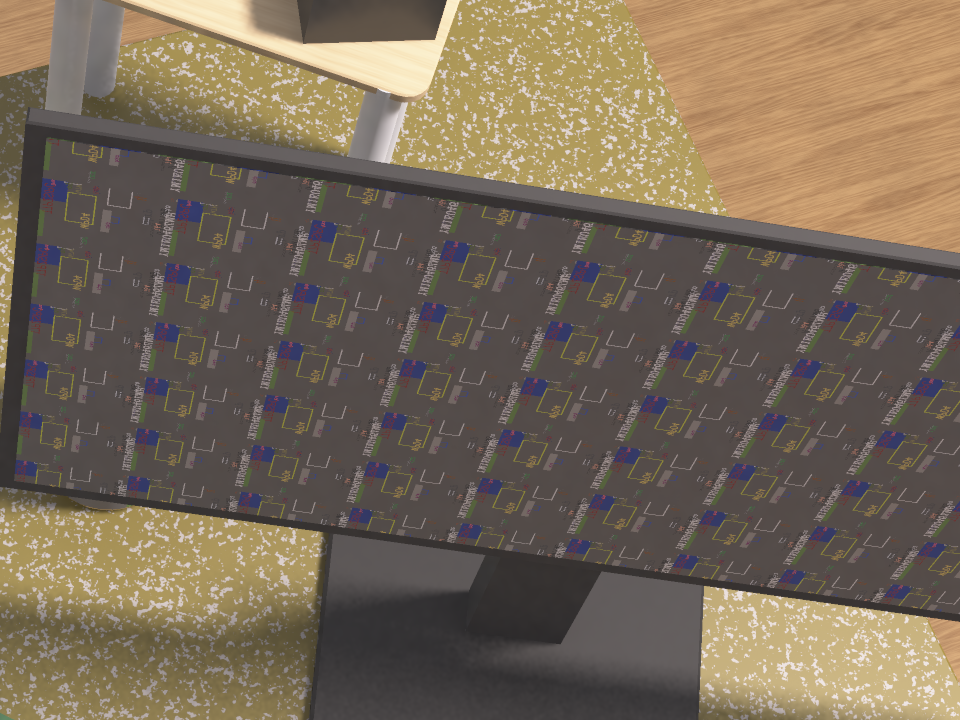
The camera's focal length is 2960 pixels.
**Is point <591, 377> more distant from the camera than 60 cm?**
Yes.

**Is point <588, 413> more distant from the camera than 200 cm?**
No.

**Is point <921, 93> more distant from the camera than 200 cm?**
Yes.

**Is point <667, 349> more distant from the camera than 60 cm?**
Yes.

